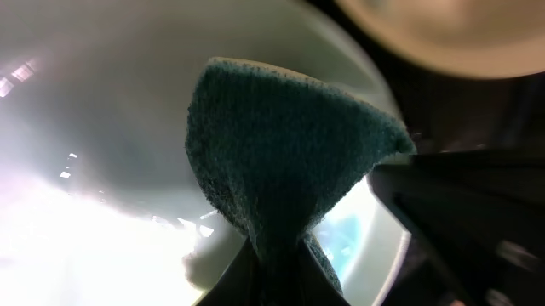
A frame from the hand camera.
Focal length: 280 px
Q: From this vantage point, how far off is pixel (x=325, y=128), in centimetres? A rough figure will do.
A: 7 centimeters.
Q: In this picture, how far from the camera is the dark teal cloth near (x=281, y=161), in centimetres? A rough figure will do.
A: 7 centimeters.
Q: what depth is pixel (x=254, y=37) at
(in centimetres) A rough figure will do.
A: 11 centimeters.
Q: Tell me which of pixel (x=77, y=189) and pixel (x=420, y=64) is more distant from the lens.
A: Pixel (x=420, y=64).
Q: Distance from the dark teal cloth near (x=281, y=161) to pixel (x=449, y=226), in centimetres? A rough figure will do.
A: 6 centimeters.
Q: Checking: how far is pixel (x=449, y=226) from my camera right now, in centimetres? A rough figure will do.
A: 9 centimeters.
